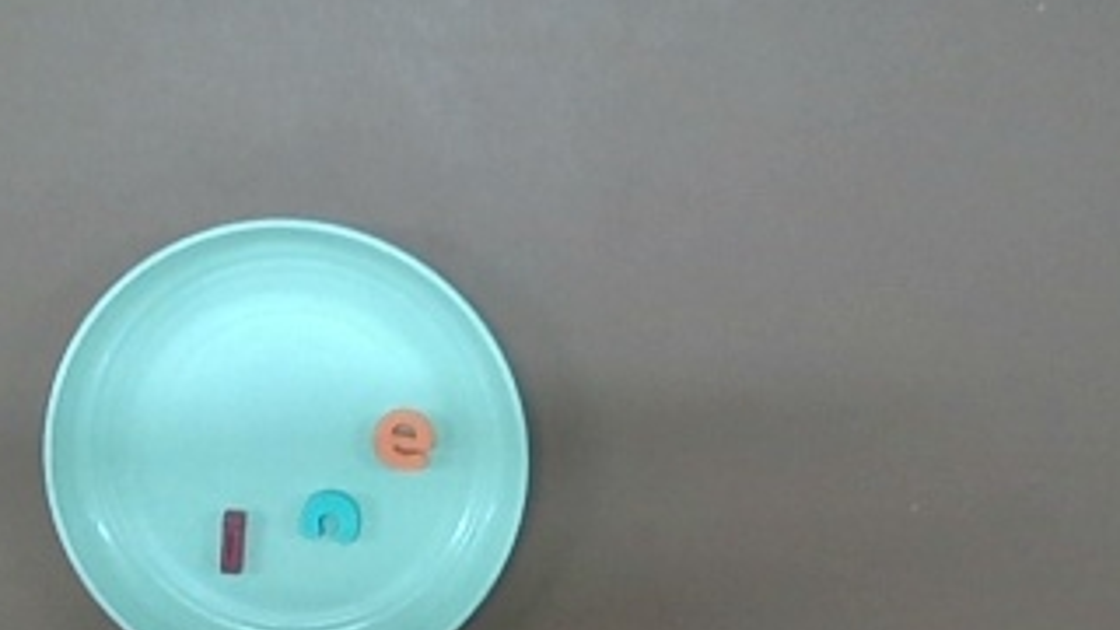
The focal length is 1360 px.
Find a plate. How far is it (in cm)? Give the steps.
Position in the image: (229, 383)
Edge pixels: (47, 456), (526, 456)
Size in pixels = 526 − 47 = 479 px
Actual size ≈ 19.8 cm
Distance = focal length × actual size ÷ size in pixels = 1360 × 19.8 ÷ 479 = 56.2 cm
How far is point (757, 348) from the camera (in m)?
0.577
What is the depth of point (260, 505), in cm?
57.9
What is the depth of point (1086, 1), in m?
0.553
